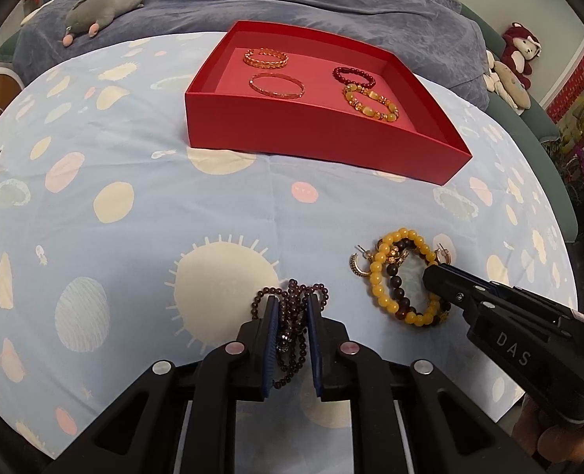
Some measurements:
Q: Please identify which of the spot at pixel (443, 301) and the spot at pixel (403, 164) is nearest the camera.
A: the spot at pixel (443, 301)
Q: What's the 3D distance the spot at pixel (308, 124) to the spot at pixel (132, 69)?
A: about 11.1 inches
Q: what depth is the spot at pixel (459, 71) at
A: about 28.8 inches
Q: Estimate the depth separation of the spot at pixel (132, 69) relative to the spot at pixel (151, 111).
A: about 1.5 inches
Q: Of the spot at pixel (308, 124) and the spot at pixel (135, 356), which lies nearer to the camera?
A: the spot at pixel (135, 356)
